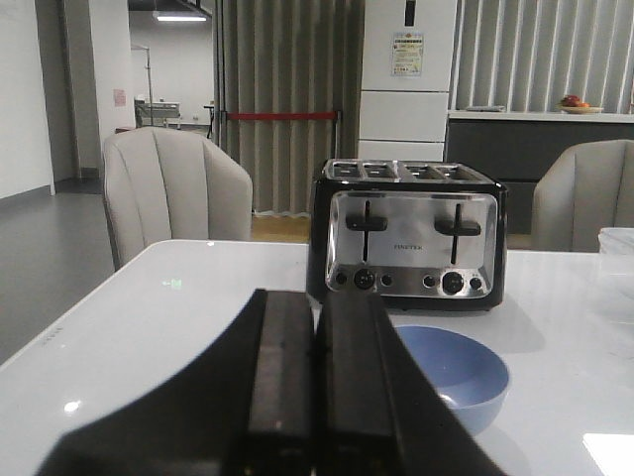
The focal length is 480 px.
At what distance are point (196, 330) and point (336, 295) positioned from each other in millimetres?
517

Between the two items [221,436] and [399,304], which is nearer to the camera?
[221,436]

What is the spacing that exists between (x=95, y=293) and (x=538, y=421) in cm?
58.2

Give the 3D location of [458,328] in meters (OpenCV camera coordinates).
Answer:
(0.178, 0.143, 0.619)

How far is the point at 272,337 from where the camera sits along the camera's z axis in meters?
0.096

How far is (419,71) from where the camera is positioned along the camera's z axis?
339.9cm

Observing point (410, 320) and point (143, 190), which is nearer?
point (410, 320)

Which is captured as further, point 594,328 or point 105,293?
point 105,293

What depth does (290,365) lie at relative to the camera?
0.287 feet

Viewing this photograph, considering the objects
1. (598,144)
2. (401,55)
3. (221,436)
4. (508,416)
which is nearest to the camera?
(221,436)

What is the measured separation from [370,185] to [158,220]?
3.722 ft

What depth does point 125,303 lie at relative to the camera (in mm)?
667

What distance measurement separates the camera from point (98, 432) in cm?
6.3

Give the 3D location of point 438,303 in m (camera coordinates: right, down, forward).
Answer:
(0.160, 0.116, 0.645)

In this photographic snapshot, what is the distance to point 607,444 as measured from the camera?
16.16 inches

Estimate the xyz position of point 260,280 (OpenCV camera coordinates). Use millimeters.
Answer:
(-90, 100, 759)

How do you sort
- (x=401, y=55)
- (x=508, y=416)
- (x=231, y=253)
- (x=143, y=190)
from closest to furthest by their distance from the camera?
(x=508, y=416)
(x=231, y=253)
(x=143, y=190)
(x=401, y=55)

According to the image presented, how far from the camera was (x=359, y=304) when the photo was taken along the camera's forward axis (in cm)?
11.0

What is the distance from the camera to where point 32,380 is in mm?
484

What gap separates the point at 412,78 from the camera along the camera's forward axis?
3418mm

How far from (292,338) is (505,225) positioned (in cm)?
59.6

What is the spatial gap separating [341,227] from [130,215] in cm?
104.0

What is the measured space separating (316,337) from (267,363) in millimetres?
20
